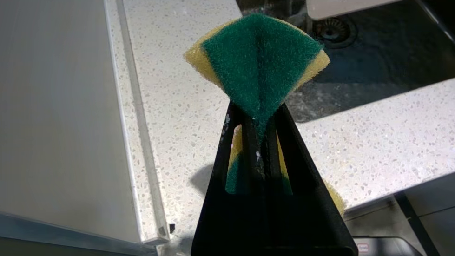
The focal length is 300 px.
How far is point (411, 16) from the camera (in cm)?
70.8
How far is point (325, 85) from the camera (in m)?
0.622
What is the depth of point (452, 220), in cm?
85.6
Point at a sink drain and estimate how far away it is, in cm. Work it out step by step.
Position in the image: (335, 30)
Endpoints: (315, 35), (356, 30)
Size in the image = √((356 − 315)² + (35 − 30)²) = 41 px
True size ≈ 9.8 cm
Distance = focal length × true size ÷ size in the image = 300 × 9.8 ÷ 41 = 71.7 cm
